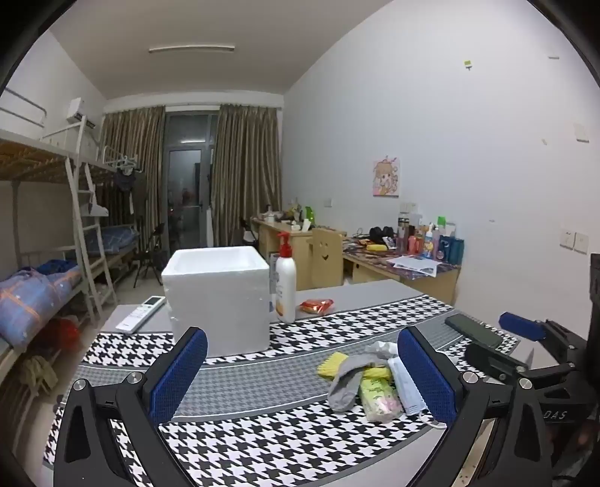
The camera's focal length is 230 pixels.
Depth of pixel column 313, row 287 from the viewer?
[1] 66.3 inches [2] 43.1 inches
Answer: [1] 66.3 inches
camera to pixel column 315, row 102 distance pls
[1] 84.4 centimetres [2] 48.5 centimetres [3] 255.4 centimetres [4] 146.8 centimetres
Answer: [3] 255.4 centimetres
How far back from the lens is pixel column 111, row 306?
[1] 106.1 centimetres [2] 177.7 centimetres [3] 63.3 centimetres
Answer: [2] 177.7 centimetres
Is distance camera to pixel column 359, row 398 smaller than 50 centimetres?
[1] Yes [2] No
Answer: [1] Yes
